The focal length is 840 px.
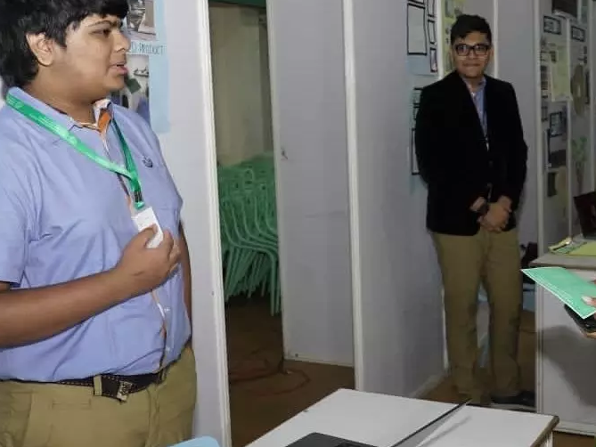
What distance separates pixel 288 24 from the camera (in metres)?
4.21

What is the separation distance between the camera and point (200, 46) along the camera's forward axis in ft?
7.39

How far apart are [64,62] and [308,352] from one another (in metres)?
3.07

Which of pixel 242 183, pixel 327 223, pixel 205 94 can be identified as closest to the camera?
pixel 205 94

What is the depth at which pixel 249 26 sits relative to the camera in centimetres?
605

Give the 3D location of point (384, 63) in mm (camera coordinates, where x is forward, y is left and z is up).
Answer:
(3362, -351, 646)

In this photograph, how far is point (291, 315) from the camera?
4383 millimetres

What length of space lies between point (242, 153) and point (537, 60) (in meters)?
2.25

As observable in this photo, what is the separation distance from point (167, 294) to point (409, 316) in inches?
85.7

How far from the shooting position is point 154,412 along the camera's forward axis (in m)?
1.61

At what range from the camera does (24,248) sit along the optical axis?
1.43 m

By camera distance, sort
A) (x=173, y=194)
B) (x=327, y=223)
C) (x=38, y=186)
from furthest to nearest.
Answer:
(x=327, y=223)
(x=173, y=194)
(x=38, y=186)

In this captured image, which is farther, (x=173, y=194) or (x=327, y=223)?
(x=327, y=223)

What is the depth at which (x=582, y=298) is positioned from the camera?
1499 millimetres

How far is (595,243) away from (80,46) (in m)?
2.62

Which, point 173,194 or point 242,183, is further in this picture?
point 242,183

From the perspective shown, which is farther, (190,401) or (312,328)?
(312,328)

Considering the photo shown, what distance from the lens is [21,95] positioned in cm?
152

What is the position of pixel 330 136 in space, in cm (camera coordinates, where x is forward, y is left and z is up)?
(419, -17, 43)

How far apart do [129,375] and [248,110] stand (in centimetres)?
468

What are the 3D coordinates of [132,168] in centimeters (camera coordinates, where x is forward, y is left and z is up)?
(161, 30, 10)

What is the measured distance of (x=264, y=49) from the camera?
241 inches

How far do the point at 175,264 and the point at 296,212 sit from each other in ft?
9.15
